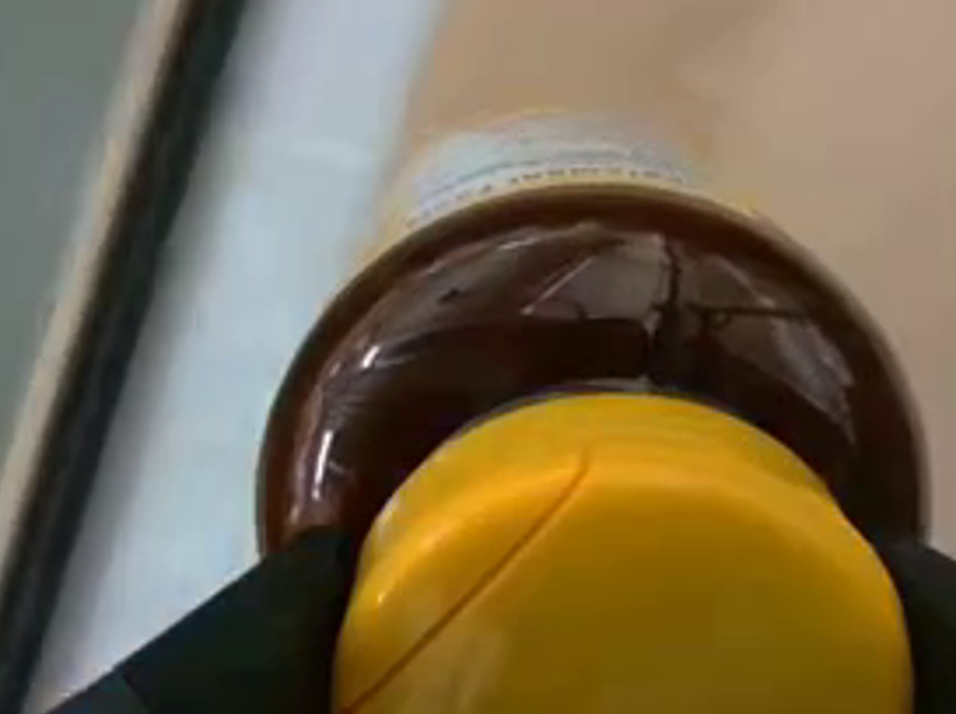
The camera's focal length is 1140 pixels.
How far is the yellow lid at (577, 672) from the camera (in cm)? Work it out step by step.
Real size: about 4.3 cm
Opposite edges: (337, 672), (908, 672)
Size in pixels = 908 - 337 = 571 px
Distance = focal length * real size / size in pixels = 1140 * 4.3 / 571 = 8.6 cm
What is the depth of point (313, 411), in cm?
12.0
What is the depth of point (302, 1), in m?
0.461
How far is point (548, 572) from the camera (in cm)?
8.3
